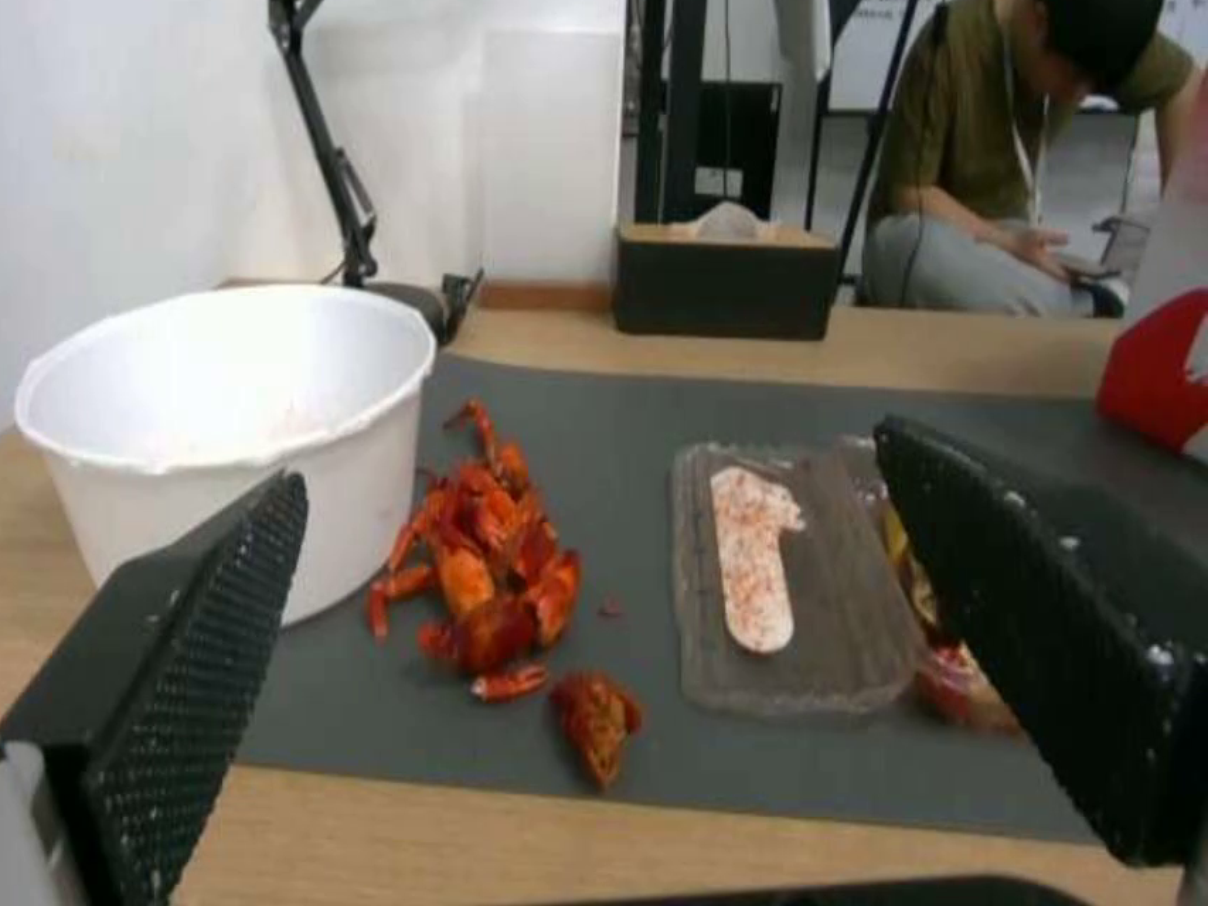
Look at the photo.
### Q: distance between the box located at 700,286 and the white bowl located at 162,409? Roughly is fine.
51cm

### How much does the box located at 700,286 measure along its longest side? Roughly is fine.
23cm

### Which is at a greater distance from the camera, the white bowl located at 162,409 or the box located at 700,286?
the box

